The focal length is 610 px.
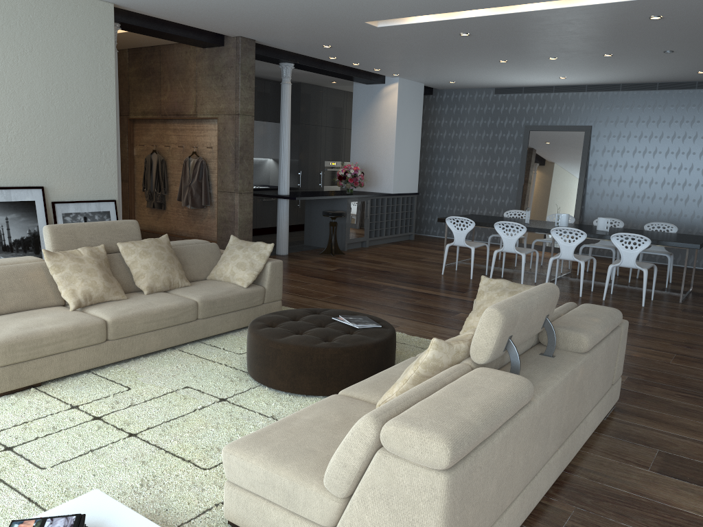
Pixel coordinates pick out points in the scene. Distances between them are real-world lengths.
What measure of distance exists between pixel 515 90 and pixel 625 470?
9532 mm

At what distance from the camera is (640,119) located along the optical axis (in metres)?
10.3

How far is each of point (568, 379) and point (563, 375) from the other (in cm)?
6

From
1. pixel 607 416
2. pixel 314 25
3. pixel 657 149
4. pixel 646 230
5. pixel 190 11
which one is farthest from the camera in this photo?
pixel 657 149

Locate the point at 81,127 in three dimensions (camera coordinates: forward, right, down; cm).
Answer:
(614, -273, -137)

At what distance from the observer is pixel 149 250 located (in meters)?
4.96

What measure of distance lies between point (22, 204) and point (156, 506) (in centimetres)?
417

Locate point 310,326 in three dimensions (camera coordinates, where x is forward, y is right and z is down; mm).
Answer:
(4284, -287, 442)

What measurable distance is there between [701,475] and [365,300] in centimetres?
400

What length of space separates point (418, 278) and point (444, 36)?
3035mm

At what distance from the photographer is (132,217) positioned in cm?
951

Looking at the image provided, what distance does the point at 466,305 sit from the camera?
6.66 metres

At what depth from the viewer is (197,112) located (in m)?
8.30

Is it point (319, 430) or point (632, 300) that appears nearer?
point (319, 430)

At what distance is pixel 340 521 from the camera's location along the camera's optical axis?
2132 millimetres

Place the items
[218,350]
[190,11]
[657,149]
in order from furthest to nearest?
1. [657,149]
2. [190,11]
3. [218,350]

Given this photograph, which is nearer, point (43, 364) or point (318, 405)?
point (318, 405)

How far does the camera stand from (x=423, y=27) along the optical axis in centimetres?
675

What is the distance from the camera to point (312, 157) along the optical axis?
12.7 meters

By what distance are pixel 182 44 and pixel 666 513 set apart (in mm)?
7871

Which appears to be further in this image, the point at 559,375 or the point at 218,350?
the point at 218,350

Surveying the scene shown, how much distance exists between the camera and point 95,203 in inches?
250

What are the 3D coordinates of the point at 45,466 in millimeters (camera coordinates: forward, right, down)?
(2896, -1455, 968)
